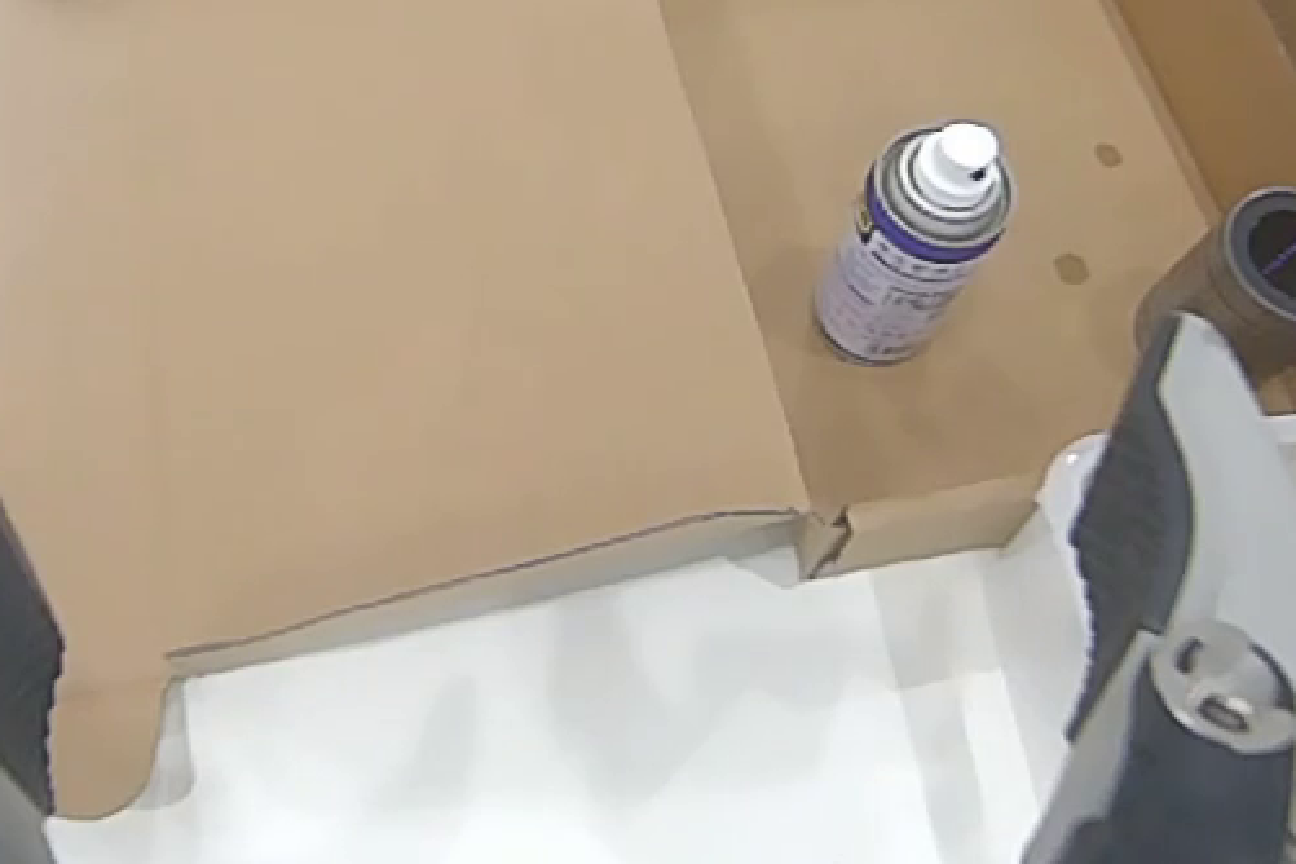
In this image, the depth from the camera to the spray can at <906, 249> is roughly 38 centimeters.
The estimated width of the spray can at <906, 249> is 4 centimeters.
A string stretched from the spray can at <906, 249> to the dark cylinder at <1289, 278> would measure 14 centimeters.
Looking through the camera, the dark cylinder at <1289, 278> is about 41 centimeters away.
